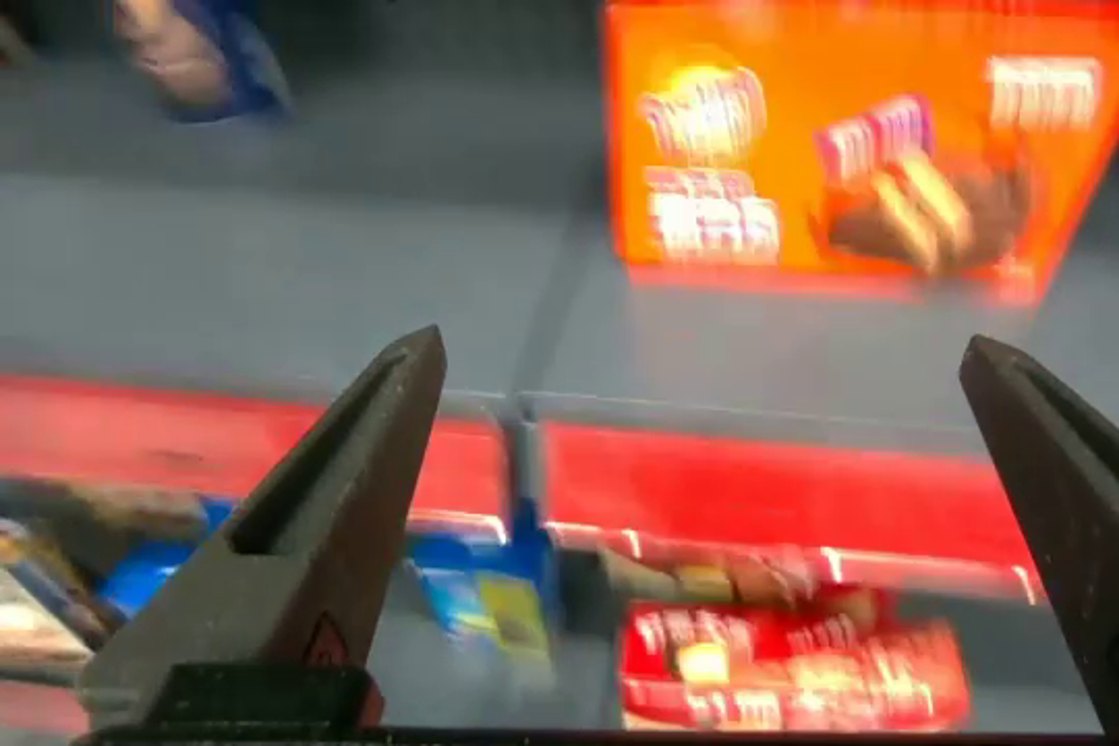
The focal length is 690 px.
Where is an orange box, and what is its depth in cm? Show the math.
Position in the image: (858, 135)
Endpoints: (612, 151), (1111, 151)
Apparent span = 1111 - 612 = 499 px
Physical span ≈ 19.0 cm
Depth = focal length * physical span / apparent span = 690 * 19.0 / 499 = 26.3 cm
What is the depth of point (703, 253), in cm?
30.8
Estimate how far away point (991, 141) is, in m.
0.264
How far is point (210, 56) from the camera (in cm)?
37.4
